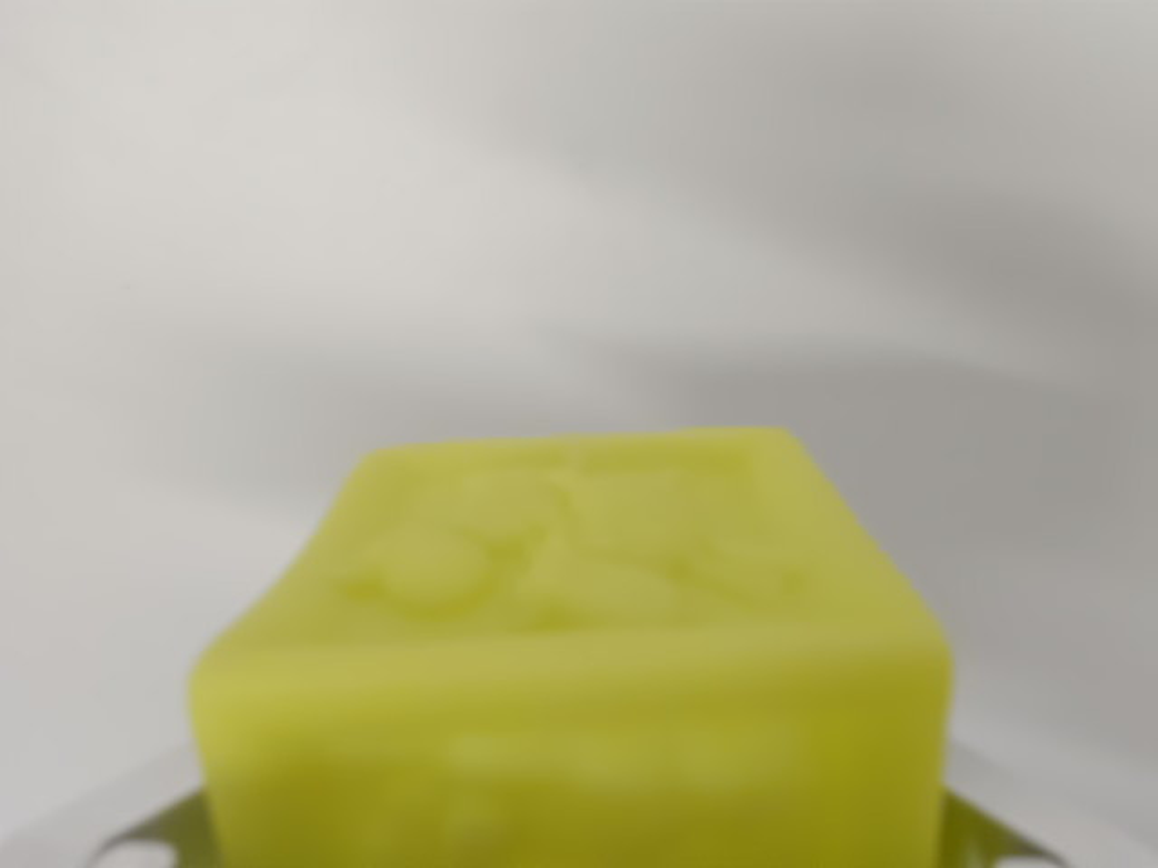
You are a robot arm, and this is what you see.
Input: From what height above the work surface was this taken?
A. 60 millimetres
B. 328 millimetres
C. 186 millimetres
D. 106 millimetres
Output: C.
